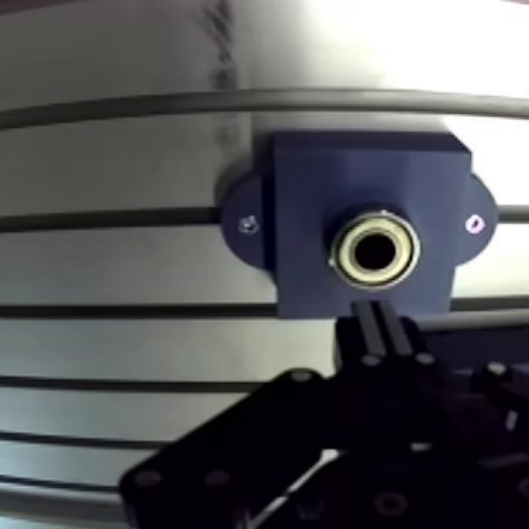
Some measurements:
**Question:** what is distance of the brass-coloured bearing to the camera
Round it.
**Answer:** ~0.20 m.

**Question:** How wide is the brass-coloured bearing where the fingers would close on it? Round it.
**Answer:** ~0.03 m.

